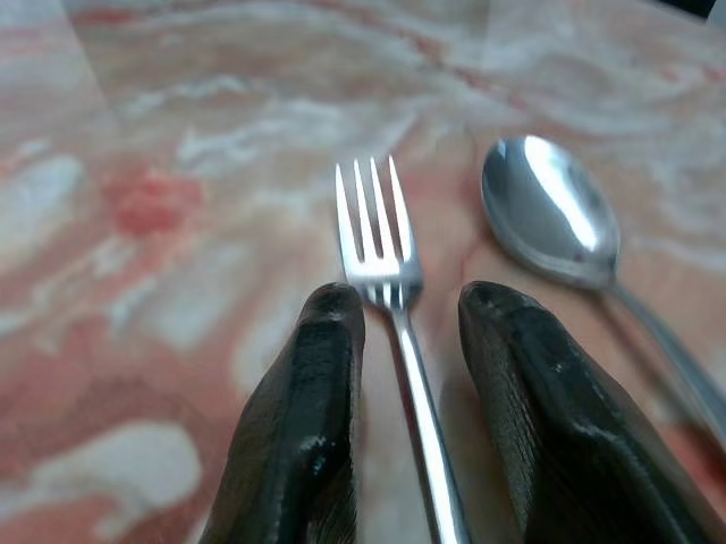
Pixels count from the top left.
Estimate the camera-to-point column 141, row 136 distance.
214 mm or so.
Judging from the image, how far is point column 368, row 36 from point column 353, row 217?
Close to 212 mm.
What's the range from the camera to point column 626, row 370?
The depth is 119 mm.
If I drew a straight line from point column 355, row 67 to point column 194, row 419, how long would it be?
I get 229 mm.
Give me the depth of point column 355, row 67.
About 272 mm.
